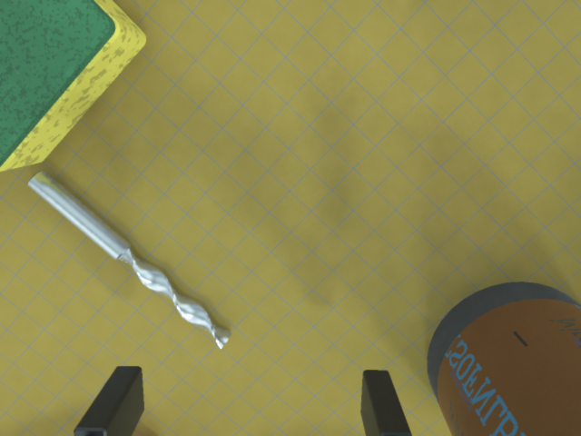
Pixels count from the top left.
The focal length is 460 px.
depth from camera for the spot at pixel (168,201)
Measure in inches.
Close to 6.4 in.
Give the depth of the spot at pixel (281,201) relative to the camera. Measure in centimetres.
Depth: 16.1 cm.
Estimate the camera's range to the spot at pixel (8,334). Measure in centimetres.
It's about 17.8 cm away.
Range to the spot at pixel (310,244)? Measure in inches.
It's 6.5 in away.
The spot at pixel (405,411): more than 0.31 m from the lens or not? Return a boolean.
false
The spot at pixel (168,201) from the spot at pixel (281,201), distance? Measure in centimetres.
Roughly 4.0 cm in a straight line.
